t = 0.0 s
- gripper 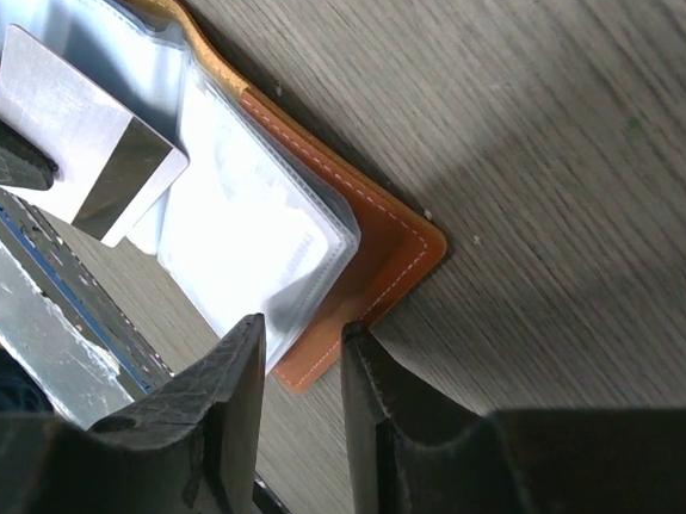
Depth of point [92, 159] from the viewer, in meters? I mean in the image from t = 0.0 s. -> 0.151 m or so.
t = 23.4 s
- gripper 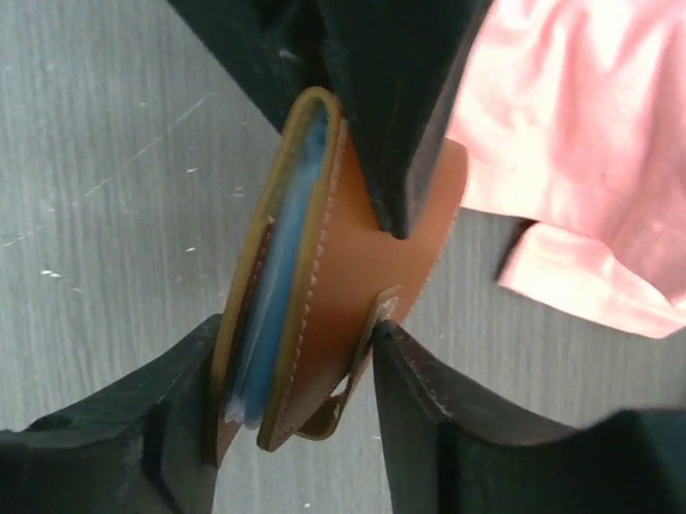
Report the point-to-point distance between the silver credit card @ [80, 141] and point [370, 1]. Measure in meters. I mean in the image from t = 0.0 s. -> It's about 0.099 m.
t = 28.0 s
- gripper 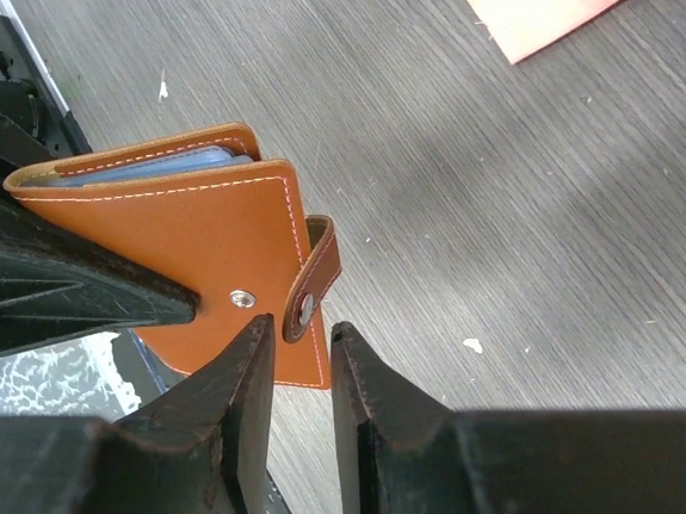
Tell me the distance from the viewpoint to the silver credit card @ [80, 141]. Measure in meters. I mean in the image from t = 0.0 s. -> Approximately 0.147 m.
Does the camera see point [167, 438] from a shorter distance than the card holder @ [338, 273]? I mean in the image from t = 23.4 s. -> yep
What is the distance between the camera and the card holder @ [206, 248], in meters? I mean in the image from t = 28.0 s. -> Maybe 0.151 m.
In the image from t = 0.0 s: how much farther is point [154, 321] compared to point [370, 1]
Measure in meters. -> Point [154, 321] sits 0.169 m further back.
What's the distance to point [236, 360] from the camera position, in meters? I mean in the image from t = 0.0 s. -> That's 0.105 m.
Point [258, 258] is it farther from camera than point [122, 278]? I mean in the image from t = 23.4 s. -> nope
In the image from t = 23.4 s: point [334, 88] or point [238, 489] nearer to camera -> The nearer one is point [334, 88].
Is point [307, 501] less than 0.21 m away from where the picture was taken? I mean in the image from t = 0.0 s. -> nope
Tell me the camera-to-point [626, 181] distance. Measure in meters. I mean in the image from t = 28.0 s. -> I'd say 0.234 m.
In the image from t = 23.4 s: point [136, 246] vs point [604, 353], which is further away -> Farther: point [604, 353]
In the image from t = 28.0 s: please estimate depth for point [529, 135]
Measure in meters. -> Maybe 0.251 m.
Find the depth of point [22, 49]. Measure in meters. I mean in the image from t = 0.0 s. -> Roughly 0.133 m from the viewpoint.
